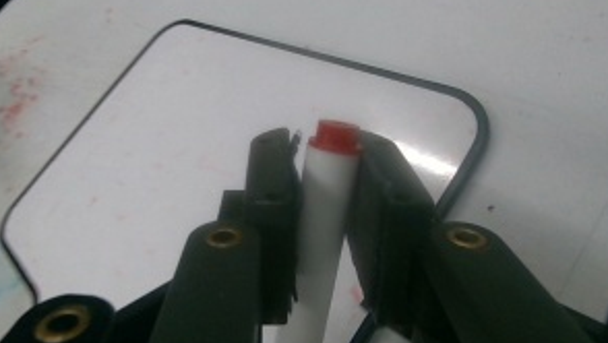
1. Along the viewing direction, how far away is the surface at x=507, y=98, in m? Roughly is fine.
Around 0.15m.
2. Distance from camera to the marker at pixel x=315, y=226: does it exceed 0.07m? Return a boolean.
True
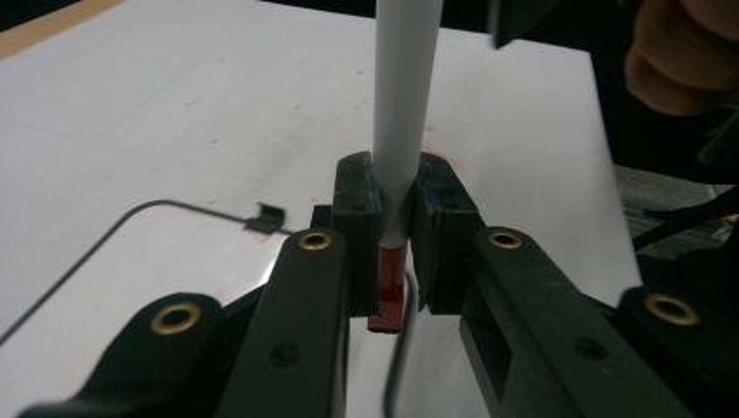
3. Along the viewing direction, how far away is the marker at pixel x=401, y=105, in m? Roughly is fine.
Around 0.08m.
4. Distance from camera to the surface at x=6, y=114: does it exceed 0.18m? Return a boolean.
True
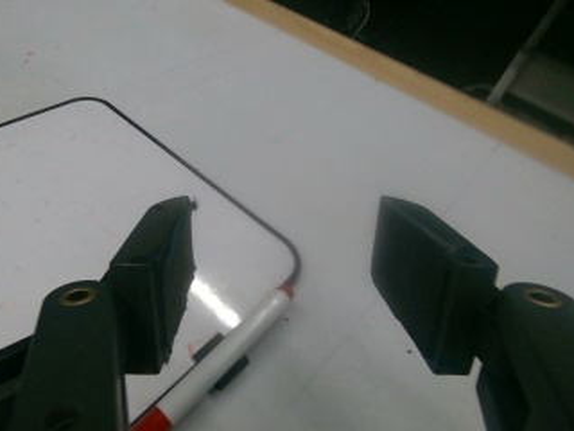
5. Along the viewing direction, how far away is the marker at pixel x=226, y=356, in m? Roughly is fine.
Around 0.16m.
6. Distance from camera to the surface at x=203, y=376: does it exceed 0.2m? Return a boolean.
False
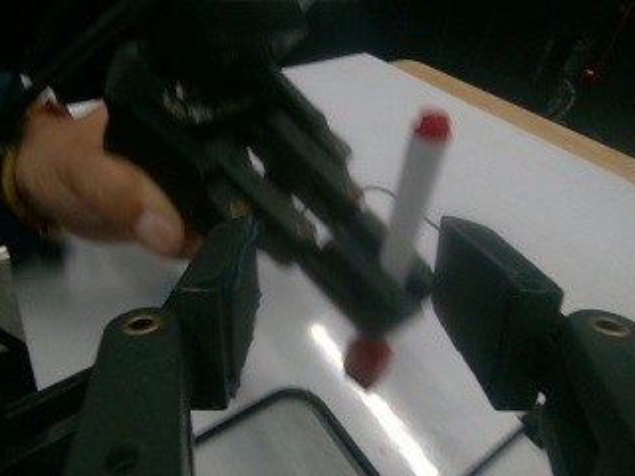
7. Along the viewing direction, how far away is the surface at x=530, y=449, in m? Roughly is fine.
Around 0.21m.
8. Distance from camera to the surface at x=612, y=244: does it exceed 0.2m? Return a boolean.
True
